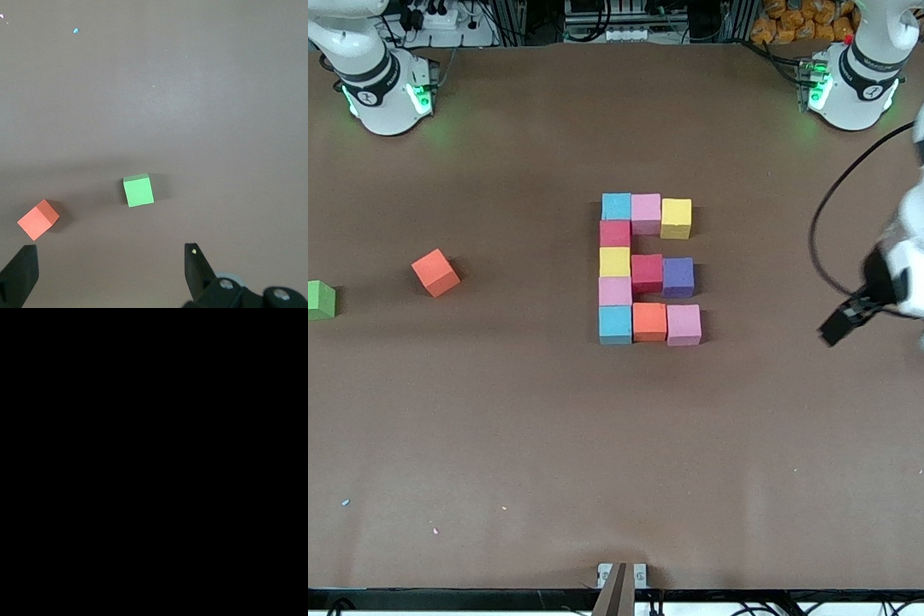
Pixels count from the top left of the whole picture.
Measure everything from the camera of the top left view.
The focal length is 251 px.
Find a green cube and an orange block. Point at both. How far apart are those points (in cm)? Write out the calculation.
Green cube: pixel (138, 190), depth ~ 56.5 cm
Orange block: pixel (38, 219), depth ~ 57.7 cm
Gap across the image ~ 24.1 cm
Depth gap = 57.7 - 56.5 = 1.2 cm
Distance = sqrt(gap across the image**2 + depth gap**2) = sqrt(24.1**2 + 1.2**2) = 24.1 cm
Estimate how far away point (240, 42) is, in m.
0.576
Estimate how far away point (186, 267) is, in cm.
14.9
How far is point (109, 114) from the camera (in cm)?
60.3
